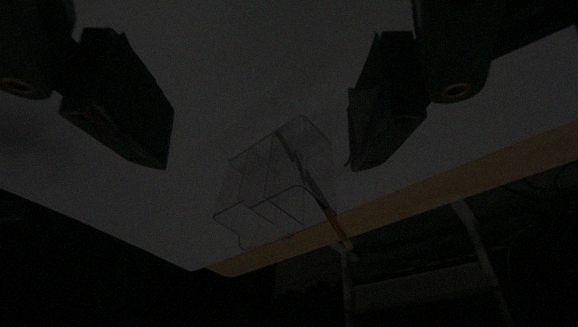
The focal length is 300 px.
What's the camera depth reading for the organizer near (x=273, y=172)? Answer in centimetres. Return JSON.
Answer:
{"result_cm": 29.1}
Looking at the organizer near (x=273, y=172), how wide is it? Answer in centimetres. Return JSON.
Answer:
{"result_cm": 14.6}
